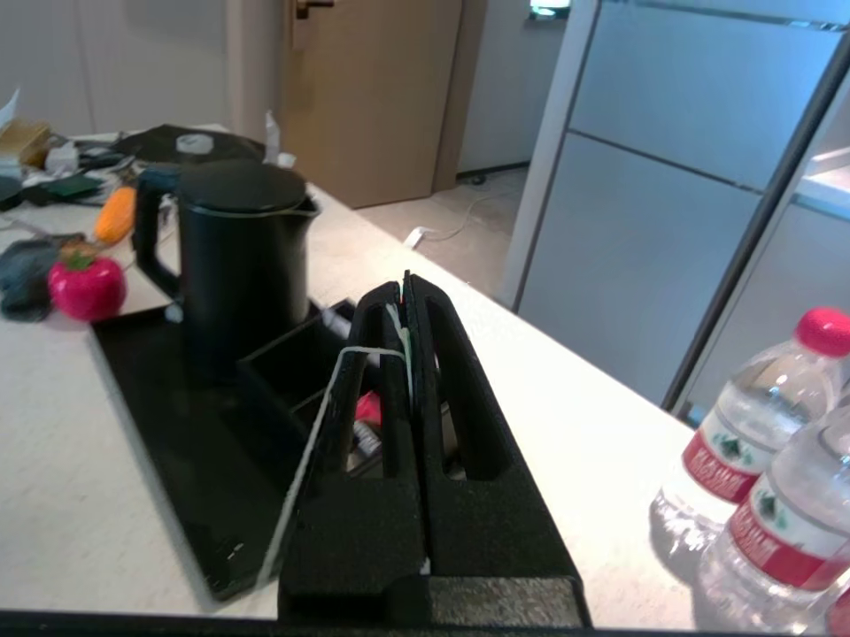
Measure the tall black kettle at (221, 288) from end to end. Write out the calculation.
Real span ≈ 21.7 cm
Edges: (214, 380), (231, 160)
Span in pixels = √((231 - 214)² + (380 - 160)²) = 221 px
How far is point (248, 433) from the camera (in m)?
0.515
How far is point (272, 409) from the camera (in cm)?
47.0
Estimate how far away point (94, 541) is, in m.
0.412
